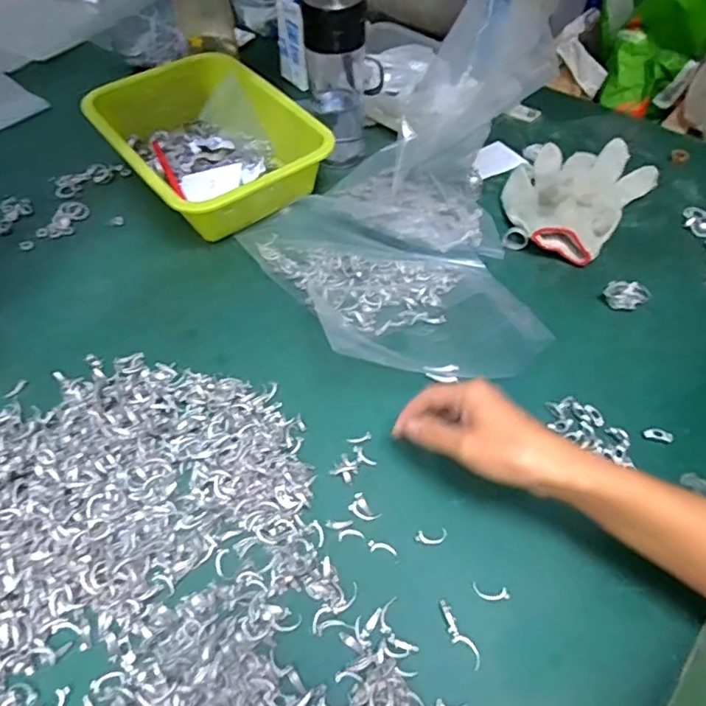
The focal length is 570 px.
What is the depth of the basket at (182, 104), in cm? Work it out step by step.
Endpoints: (81, 102), (334, 146)
Physical span: about 30.0 cm
Apparent span = sqrt((334 - 81)^2 + (146 - 102)^2) = 257 px
Depth = focal length * physical span / apparent span = 570 * 30.0 / 257 = 66.5 cm
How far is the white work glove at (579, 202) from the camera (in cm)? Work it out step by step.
Endpoints: (503, 186), (656, 186)
Physical span: about 17.1 cm
Apparent span = 656 - 503 = 153 px
Depth = focal length * physical span / apparent span = 570 * 17.1 / 153 = 63.7 cm
